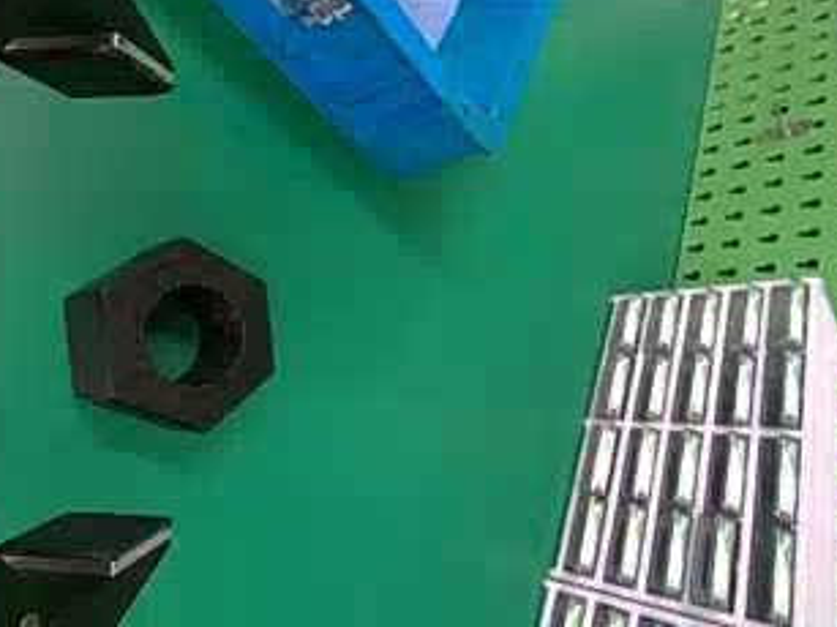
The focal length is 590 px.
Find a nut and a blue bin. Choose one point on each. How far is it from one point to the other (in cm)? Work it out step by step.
Nut: at (121, 339), depth ≈ 26.2 cm
Blue bin: at (399, 107), depth ≈ 38.8 cm
Offset across the image ≈ 18.4 cm
Depth offset = 38.8 − 26.2 = 12.6 cm
Distance = √(offset across the image² + depth offset²) = √(18.4² + 12.6²) = 22.3 cm
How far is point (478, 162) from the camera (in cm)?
54.8
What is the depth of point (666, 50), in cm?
91.5
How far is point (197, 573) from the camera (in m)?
0.325
